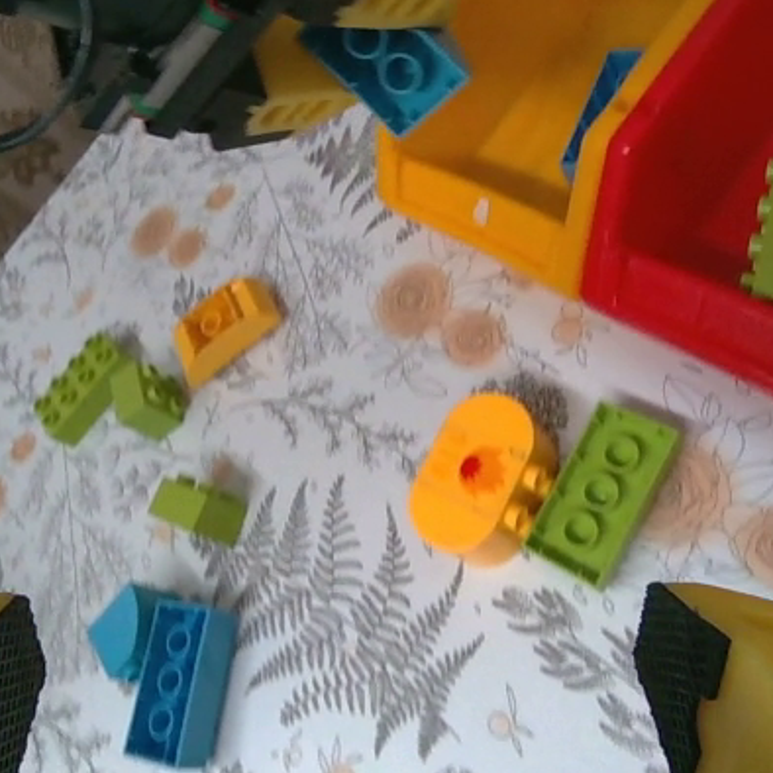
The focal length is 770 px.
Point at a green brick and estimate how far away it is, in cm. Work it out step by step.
Pixel: (77, 397)
Edge pixels: (48, 433), (118, 348)
Apparent span = √((118 - 48)² + (433 - 348)²) = 110 px
Real span ≈ 6.5 cm
Distance from the camera = focal length × real span / apparent span = 770 × 6.5 / 110 = 45.5 cm
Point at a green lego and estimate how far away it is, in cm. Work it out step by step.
Pixel: (591, 515)
Edge pixels: (562, 565), (646, 416)
Apparent span = √((646 - 562)² + (565 - 416)²) = 171 px
Real span ≈ 6.3 cm
Distance from the camera = focal length × real span / apparent span = 770 × 6.3 / 171 = 28.4 cm
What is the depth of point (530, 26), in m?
0.37
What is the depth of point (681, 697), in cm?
8.4
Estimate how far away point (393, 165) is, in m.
0.36
